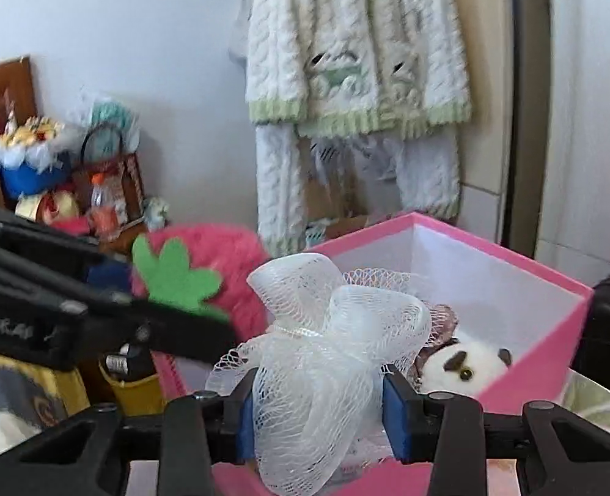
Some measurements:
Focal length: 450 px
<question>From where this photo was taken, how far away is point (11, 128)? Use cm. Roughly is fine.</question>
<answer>It's 105 centimetres away.</answer>
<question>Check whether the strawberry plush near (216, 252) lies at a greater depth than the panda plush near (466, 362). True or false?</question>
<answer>False.</answer>
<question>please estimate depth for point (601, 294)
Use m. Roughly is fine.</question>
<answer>Point (601, 294) sits about 0.72 metres away.</answer>
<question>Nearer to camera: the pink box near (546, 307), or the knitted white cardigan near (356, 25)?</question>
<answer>The pink box, I think.</answer>
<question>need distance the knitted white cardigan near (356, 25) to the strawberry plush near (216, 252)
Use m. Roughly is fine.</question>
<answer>~0.89 metres</answer>
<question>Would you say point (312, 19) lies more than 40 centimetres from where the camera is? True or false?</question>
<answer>True.</answer>
